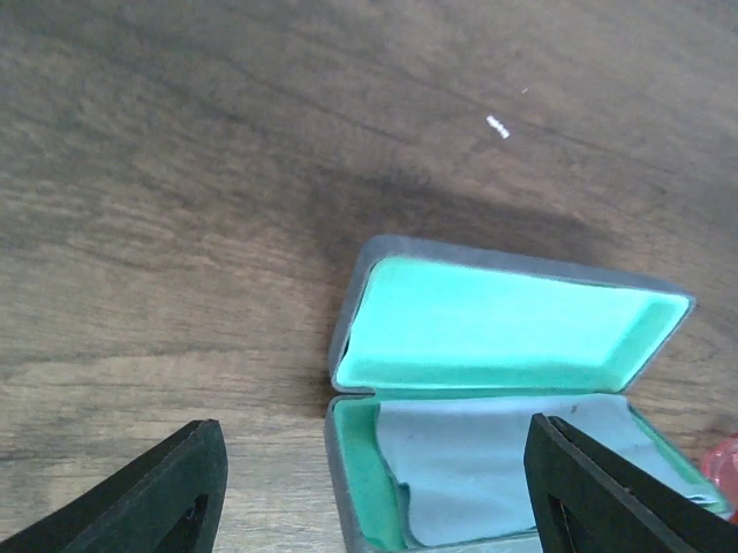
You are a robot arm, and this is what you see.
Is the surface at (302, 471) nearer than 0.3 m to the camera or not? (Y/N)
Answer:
Y
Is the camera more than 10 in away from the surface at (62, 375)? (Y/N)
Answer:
N
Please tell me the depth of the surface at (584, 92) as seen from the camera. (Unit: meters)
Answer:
0.258
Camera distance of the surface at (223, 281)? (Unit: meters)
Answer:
0.181
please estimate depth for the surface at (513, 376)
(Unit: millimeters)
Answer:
214
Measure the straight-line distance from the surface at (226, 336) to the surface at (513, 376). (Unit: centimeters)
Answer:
13.2
